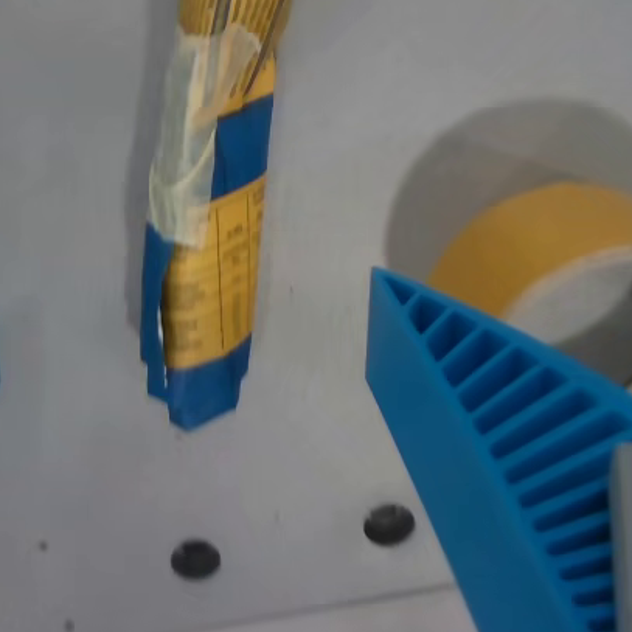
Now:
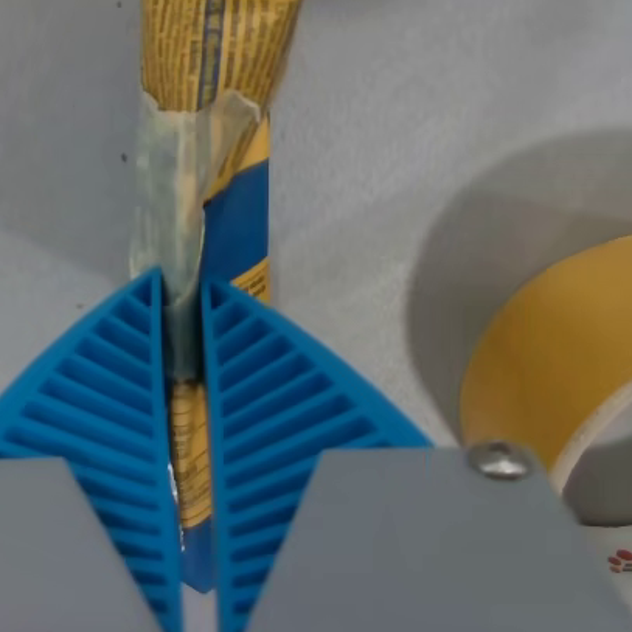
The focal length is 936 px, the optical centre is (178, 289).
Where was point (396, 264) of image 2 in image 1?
[382, 187]
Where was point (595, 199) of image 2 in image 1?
[540, 147]
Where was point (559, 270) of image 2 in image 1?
[508, 202]
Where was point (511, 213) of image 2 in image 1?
[474, 153]
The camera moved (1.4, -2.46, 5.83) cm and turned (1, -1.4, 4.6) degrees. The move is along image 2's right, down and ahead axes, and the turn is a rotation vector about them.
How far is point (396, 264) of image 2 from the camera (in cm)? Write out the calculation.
Match in image 1: (382, 187)
Lens distortion: small
With the camera's turn undone = (382, 187) rotated by (-1, 1.4, -4.6) degrees = (397, 186)
Parallax in y = 186 - 264 = -78 px
Pixels from centre = 186 - 289 = -103 px
Depth = (focal length * move down - pixels from centre * move ahead) / parallax = (936 * (-2.46) - (-103) * 5.83) / (-78) = (-2302.56 - (-600.49)) / (-78) = -1702.07 / (-78) = 21.8 cm
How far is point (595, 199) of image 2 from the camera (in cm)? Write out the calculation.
Match in image 1: (540, 147)
Lens distortion: small
With the camera's turn undone = (540, 147) rotated by (-1, 1.4, -4.6) degrees = (553, 133)
Parallax in y = 133 - 199 = -66 px
Pixels from centre = 133 - 289 = -156 px
Depth = (focal length * move down - pixels from centre * move ahead) / parallax = (936 * (-2.46) - (-156) * 5.83) / (-66) = (-2302.56 - (-909.48)) / (-66) = -1393.08 / (-66) = 21.1 cm
